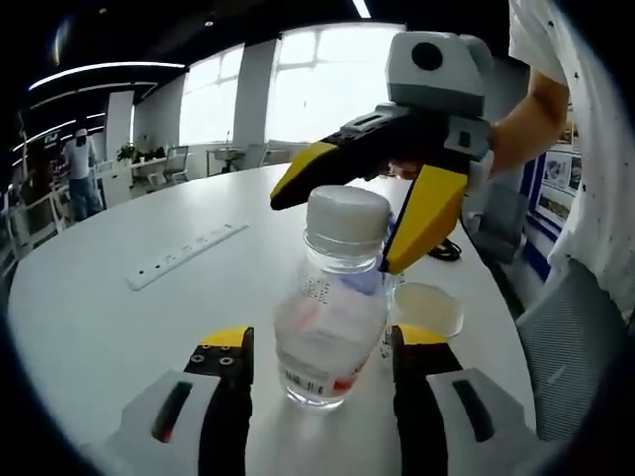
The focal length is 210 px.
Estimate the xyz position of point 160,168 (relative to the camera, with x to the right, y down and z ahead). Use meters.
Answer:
(-2.373, -0.997, 2.242)

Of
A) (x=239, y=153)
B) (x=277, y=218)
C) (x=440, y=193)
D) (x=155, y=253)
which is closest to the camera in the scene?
(x=440, y=193)

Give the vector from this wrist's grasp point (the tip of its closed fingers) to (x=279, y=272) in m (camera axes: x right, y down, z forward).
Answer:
(-0.065, 0.005, 0.191)

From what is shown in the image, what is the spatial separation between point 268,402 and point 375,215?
0.177 meters

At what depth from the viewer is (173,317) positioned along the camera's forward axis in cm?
19.5

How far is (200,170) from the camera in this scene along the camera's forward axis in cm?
289.6

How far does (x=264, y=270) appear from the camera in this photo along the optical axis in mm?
314

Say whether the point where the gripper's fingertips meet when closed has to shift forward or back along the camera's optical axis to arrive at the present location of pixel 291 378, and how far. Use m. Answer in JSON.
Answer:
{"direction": "back", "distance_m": 0.024}

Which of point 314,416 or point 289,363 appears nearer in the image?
point 289,363

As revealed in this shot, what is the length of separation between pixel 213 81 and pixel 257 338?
4.082 m

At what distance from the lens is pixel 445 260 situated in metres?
0.397

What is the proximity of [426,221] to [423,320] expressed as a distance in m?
0.109

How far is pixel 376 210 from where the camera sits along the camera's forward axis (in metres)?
0.070

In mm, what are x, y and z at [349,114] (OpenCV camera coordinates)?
(308, -1420, 2130)

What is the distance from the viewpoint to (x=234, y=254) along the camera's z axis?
1.125 feet

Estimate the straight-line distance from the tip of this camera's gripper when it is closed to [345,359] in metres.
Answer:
0.043

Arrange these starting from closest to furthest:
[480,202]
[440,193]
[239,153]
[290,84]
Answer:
[440,193]
[480,202]
[290,84]
[239,153]

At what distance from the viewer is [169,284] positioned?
244 millimetres

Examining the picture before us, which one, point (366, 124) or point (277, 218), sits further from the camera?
point (277, 218)

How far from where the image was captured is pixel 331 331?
0.080m

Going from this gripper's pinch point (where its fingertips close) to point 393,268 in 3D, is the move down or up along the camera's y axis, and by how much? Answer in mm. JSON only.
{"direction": "up", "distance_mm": 39}

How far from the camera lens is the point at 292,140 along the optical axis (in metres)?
2.505

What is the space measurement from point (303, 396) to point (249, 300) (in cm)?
16.5

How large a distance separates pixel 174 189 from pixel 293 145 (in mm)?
2045

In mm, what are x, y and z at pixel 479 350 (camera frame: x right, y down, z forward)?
(204, 148, 184)

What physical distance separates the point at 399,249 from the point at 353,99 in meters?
2.547

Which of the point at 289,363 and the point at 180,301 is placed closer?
the point at 289,363
